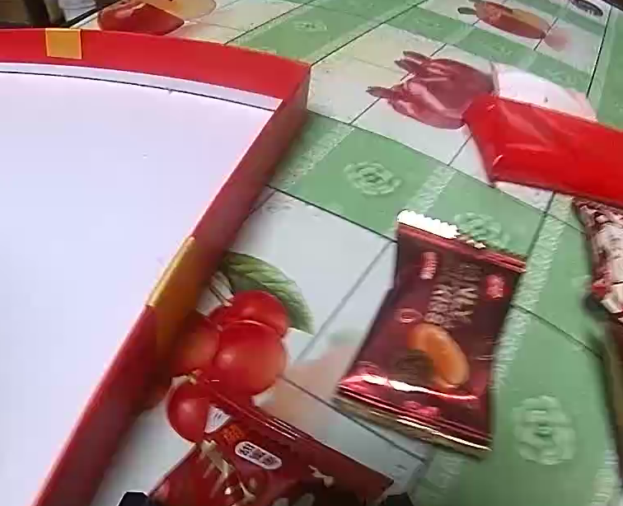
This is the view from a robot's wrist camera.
Depth comparison between the spot at pixel (x=144, y=112) and the spot at pixel (x=330, y=473): which is farther?
A. the spot at pixel (x=330, y=473)
B. the spot at pixel (x=144, y=112)
Answer: B
So how far away from us is the spot at pixel (x=62, y=339) in this picture?
A. 0.266 metres
B. 0.134 metres
Answer: B
Given the spot at pixel (x=113, y=339) and the spot at pixel (x=142, y=161), return the one closer to the camera.
A. the spot at pixel (x=142, y=161)
B. the spot at pixel (x=113, y=339)
Answer: B
